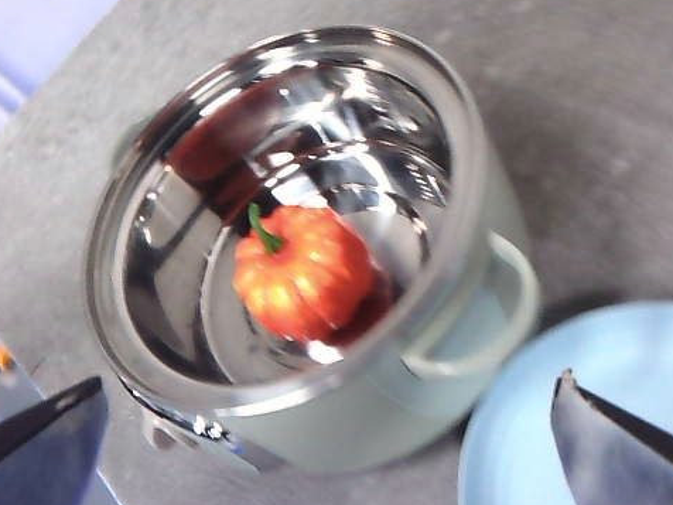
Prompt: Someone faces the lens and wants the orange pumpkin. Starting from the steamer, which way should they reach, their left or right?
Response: right

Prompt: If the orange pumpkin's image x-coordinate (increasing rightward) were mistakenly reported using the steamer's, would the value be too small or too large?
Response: too large

